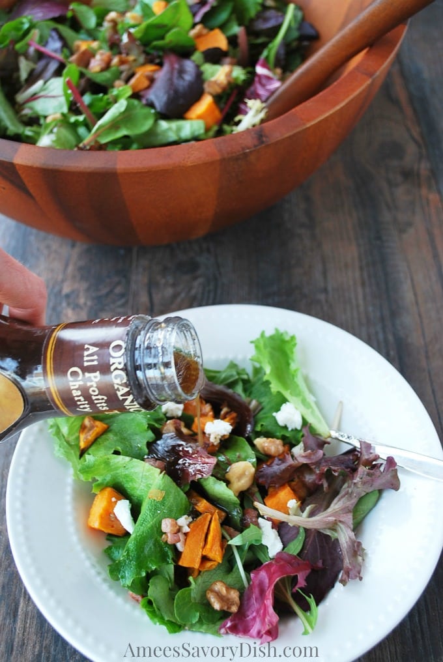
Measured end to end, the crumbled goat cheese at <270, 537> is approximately 2.0 centimeters.
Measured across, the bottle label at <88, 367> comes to 4.3 centimeters.
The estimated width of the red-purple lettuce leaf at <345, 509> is 5.1 centimeters.
